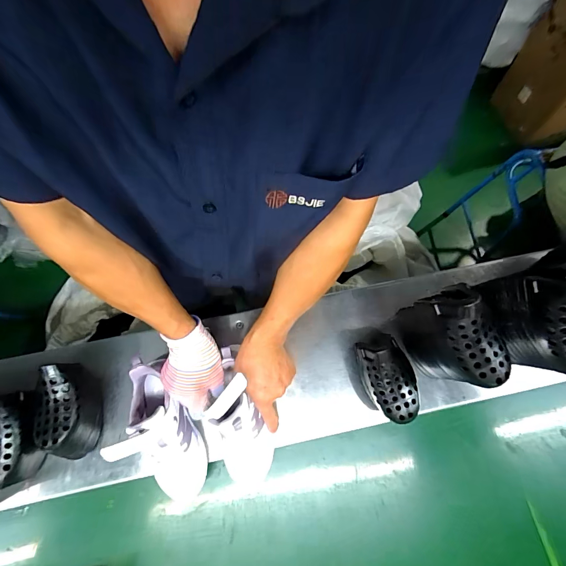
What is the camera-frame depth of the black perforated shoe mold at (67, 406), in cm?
51.0
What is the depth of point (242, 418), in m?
0.468
